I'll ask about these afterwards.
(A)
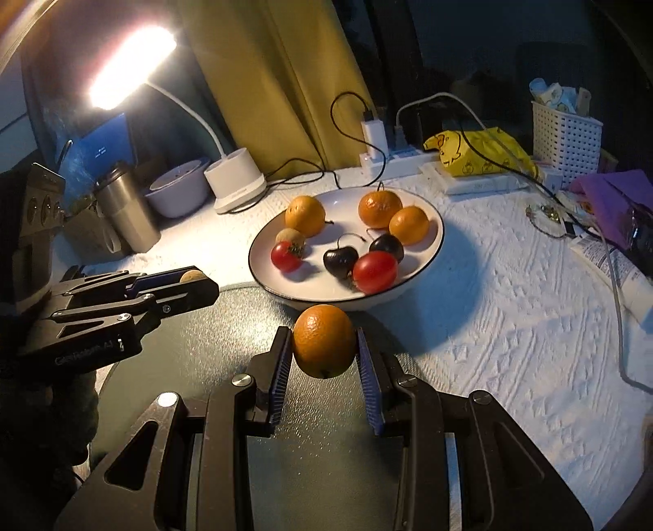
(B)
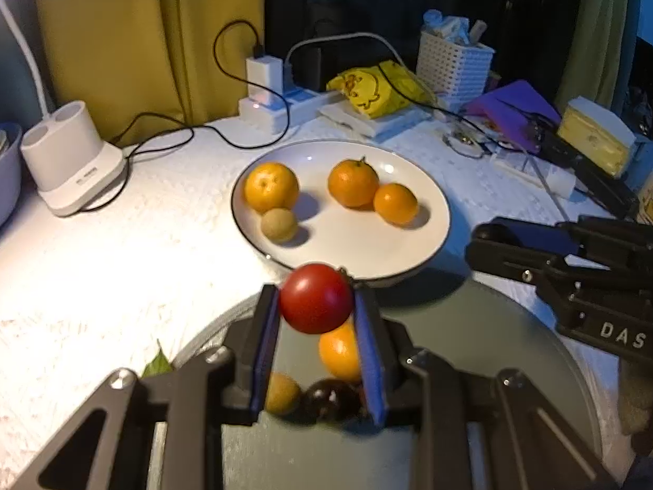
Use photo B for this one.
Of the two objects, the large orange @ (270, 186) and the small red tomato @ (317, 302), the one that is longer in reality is the large orange.
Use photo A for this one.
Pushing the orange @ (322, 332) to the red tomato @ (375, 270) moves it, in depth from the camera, farther
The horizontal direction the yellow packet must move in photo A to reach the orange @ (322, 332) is left.
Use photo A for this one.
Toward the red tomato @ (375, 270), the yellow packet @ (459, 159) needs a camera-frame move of 12.7 cm left, 13.1 cm down and 7.8 cm back.
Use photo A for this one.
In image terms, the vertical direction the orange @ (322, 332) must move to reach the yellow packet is up.
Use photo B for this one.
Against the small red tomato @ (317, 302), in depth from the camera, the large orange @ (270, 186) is farther.
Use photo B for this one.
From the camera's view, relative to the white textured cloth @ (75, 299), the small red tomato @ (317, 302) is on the right.
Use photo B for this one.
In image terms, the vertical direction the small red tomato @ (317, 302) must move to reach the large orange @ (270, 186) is up.
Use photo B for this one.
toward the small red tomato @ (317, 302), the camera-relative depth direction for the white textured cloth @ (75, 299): closer
